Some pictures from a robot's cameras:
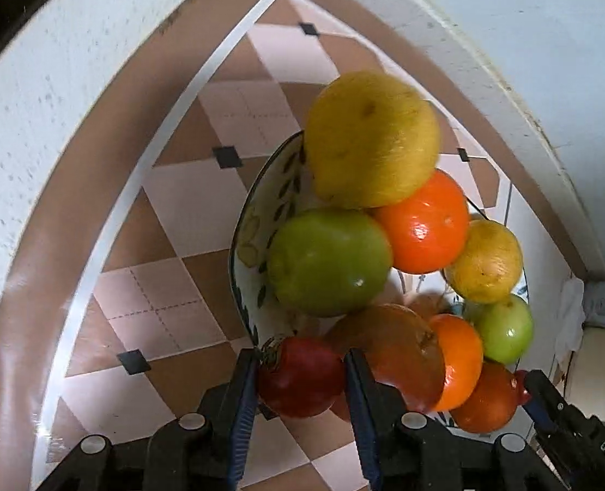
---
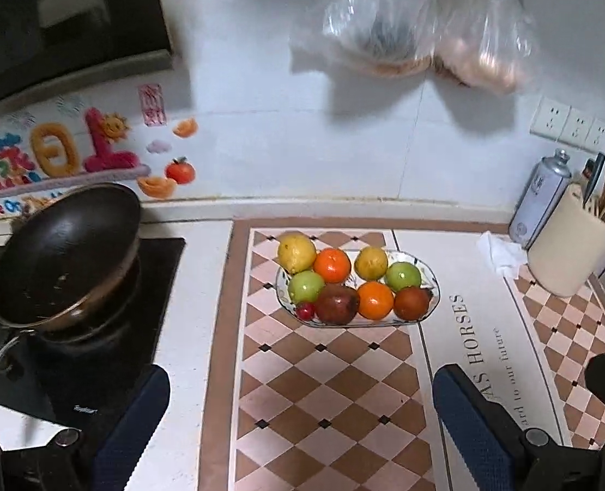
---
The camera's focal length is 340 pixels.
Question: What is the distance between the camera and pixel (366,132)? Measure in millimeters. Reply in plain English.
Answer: Looking through the camera, pixel (366,132) is about 573 mm away.

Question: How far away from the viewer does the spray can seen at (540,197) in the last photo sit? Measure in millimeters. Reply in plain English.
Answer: The spray can seen at (540,197) in the last photo sits 575 mm from the camera.

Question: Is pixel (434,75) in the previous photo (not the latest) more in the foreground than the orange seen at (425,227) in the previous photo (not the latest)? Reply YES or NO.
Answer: NO

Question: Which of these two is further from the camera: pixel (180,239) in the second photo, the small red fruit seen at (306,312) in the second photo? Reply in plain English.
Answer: Comparing how far pixel (180,239) in the second photo and the small red fruit seen at (306,312) in the second photo are from the camera, the farther is pixel (180,239) in the second photo.

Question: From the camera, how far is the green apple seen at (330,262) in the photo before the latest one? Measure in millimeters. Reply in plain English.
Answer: The green apple seen at (330,262) in the photo before the latest one lies at roughly 138 mm from the camera.

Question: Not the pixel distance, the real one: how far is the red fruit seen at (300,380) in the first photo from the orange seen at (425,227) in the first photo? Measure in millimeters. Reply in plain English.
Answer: The vector from the red fruit seen at (300,380) in the first photo to the orange seen at (425,227) in the first photo has a length of 106 mm.

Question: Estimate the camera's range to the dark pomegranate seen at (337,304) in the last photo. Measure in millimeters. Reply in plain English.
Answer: The distance between the camera and the dark pomegranate seen at (337,304) in the last photo comes out to 455 mm.

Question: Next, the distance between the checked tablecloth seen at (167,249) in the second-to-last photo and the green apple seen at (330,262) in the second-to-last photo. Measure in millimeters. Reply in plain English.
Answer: Going straight from the checked tablecloth seen at (167,249) in the second-to-last photo to the green apple seen at (330,262) in the second-to-last photo covers 84 mm.

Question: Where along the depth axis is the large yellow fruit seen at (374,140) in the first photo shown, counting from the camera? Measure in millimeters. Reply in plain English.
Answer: The large yellow fruit seen at (374,140) in the first photo shown lies at roughly 123 mm from the camera.

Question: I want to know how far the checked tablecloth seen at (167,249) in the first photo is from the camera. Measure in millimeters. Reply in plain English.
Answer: The checked tablecloth seen at (167,249) in the first photo lies at roughly 161 mm from the camera.

